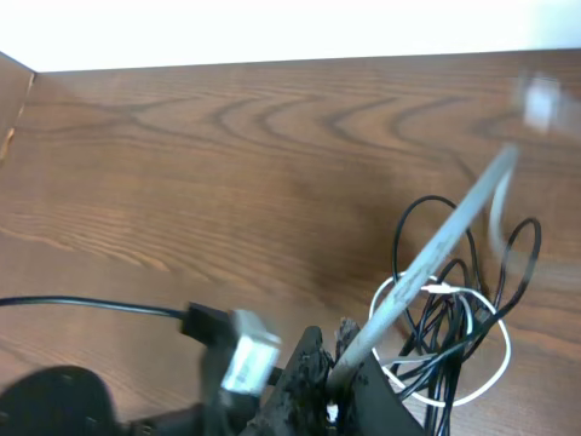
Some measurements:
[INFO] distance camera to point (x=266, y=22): 535mm
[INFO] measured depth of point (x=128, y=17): 607mm
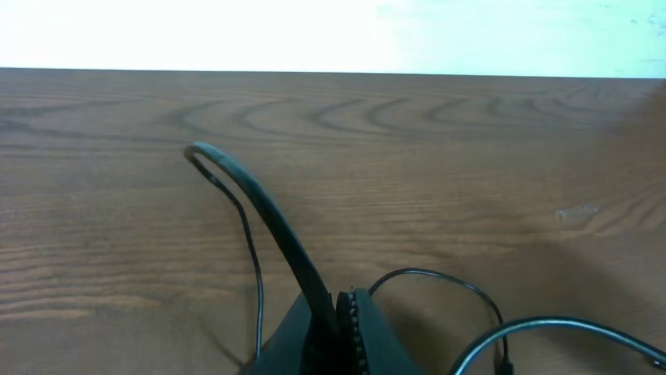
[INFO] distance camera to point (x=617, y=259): 490mm
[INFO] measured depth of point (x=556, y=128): 623mm
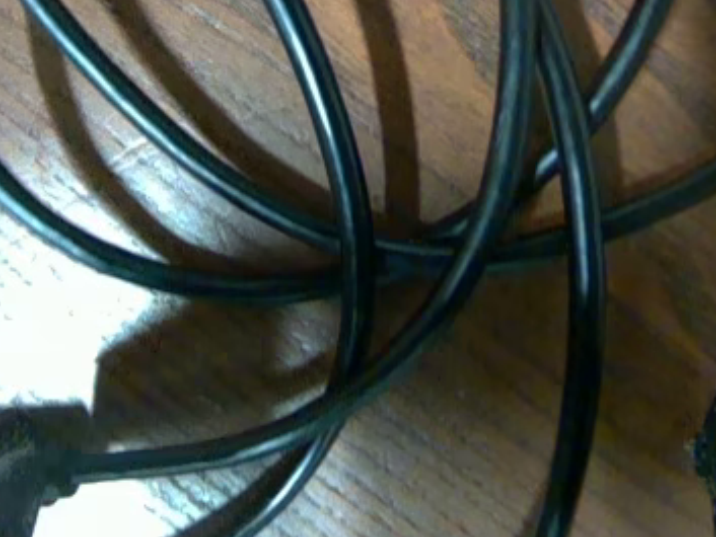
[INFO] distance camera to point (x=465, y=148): 100mm
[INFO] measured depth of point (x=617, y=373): 104mm
